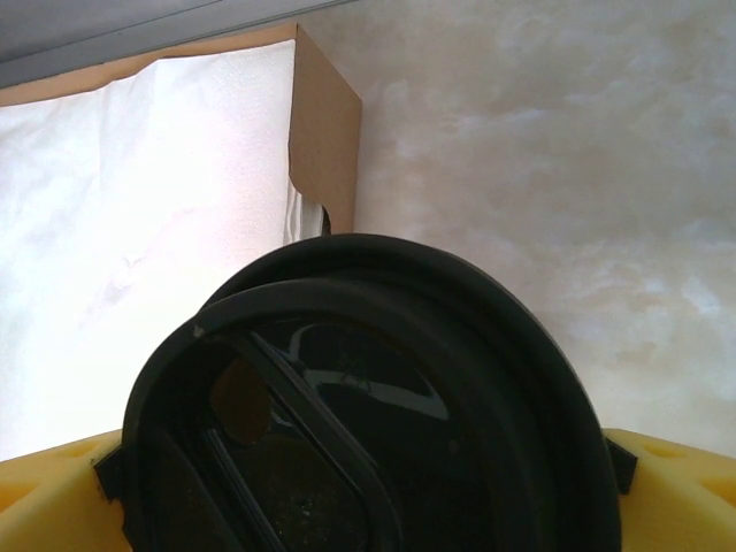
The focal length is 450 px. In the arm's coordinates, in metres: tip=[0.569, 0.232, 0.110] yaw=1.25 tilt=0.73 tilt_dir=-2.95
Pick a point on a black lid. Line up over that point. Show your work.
Black lid: at (368, 401)
Going straight down, the gripper lands at: (371, 451)
Error right in the image ≈ 0.009 m
Error up in the image ≈ 0.012 m
Image right, in the arm's axes = (cos(yaw), sin(yaw)) = (cos(1.25), sin(1.25)) = (0.315, 0.949)
Image up, in the arm's axes = (-sin(yaw), cos(yaw)) = (-0.949, 0.315)
Move = error right * image right + error up * image up = 0.009 * (0.315, 0.949) + 0.012 * (-0.949, 0.315) = (-0.009, 0.012) m
Goal = tip + move = (0.569, 0.232) + (-0.009, 0.012) = (0.560, 0.244) m
Distance to move = sqrt((-0.009)^2 + 0.012^2) = 0.015 m
Lined up before moving (within 0.02 m)? 0.015 < 0.02, so yes
